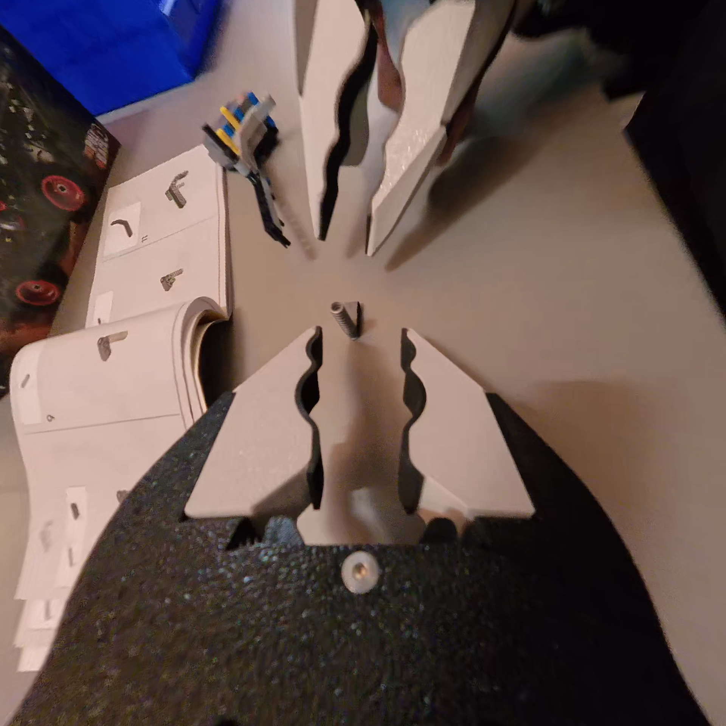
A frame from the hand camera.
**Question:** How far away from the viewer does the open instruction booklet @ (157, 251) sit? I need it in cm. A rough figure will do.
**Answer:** Roughly 25 cm from the viewpoint.

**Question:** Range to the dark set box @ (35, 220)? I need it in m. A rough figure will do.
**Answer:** Around 0.25 m.

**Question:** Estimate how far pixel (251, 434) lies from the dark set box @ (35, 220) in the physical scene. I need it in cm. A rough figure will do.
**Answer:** Close to 32 cm.

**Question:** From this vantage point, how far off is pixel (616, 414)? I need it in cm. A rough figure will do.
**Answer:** The camera is 14 cm from pixel (616, 414).

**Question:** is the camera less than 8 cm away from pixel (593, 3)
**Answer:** No

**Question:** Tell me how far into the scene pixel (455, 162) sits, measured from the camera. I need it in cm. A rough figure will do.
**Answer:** 20 cm or so.

